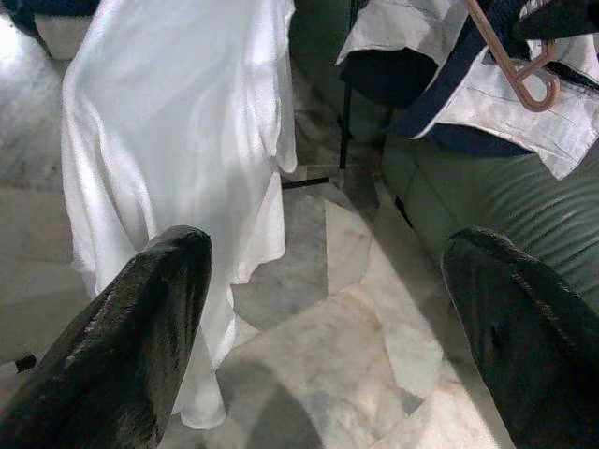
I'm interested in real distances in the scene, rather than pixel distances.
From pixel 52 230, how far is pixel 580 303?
105.9cm

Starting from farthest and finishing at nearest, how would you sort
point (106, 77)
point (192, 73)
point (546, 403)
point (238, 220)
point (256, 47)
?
point (238, 220), point (256, 47), point (192, 73), point (106, 77), point (546, 403)

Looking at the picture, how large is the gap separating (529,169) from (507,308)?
70.7 centimetres

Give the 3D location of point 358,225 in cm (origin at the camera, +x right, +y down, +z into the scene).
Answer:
(16.0, 0.4, 106.6)

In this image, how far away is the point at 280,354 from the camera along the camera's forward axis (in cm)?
80.9

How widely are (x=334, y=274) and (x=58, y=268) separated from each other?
0.646 meters

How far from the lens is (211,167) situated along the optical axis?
1.388 ft

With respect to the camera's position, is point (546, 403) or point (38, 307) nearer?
point (546, 403)

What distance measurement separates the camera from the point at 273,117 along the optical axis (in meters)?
0.538

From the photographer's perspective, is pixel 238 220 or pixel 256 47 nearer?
pixel 256 47

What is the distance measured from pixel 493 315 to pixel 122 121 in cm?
23.1

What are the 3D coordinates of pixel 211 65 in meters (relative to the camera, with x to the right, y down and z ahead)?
(-0.083, -0.146, 0.344)

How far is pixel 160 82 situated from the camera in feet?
0.866

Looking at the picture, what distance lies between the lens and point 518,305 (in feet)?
0.227

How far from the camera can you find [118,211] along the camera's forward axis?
0.253 m

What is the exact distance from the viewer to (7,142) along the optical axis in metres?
1.030

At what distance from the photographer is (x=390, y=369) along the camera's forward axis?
838mm

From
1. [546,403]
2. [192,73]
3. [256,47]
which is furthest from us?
[256,47]

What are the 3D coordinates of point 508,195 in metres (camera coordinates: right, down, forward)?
(0.378, -0.054, 0.688)

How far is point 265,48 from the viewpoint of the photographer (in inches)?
18.46

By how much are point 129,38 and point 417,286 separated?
904 mm

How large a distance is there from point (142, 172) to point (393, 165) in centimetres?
91.6

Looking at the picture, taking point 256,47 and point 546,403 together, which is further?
point 256,47
